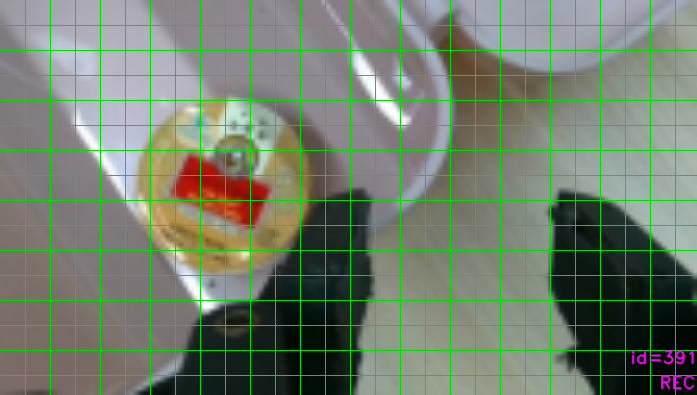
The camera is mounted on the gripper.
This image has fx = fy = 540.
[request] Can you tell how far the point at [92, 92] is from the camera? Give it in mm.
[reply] I'd say 252 millimetres.
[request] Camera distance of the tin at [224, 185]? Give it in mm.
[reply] 217 millimetres, roughly.
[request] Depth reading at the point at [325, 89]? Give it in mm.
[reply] Estimated at 241 millimetres.
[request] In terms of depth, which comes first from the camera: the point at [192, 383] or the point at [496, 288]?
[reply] It's the point at [192, 383].
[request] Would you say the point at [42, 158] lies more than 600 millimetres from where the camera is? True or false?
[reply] false
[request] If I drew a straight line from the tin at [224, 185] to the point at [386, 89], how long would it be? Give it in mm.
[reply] My estimate is 81 millimetres.
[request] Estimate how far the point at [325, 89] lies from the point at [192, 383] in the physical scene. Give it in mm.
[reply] I'd say 192 millimetres.
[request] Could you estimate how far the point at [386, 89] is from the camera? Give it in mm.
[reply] It's 238 millimetres away.
